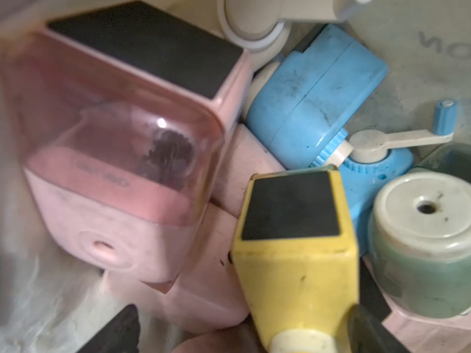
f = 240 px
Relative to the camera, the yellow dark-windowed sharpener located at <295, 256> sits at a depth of 0.08 m.
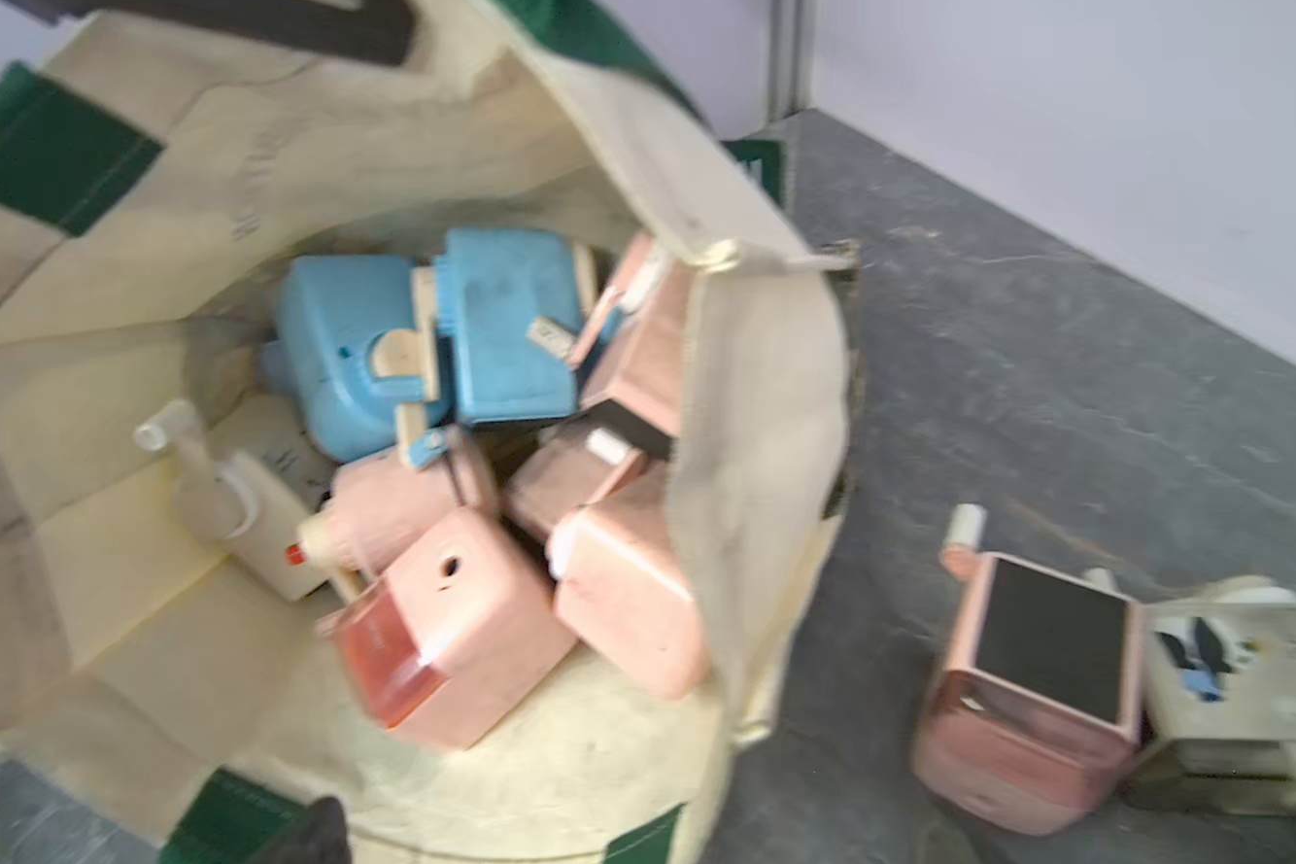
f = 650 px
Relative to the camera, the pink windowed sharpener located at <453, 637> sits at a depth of 0.25 m.
